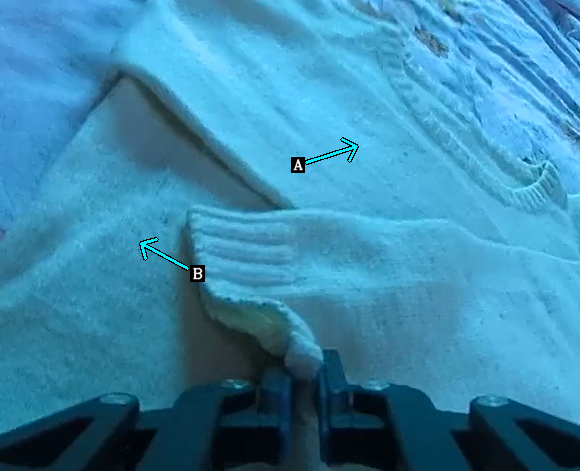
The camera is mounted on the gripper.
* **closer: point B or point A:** point B
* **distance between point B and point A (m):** 0.127
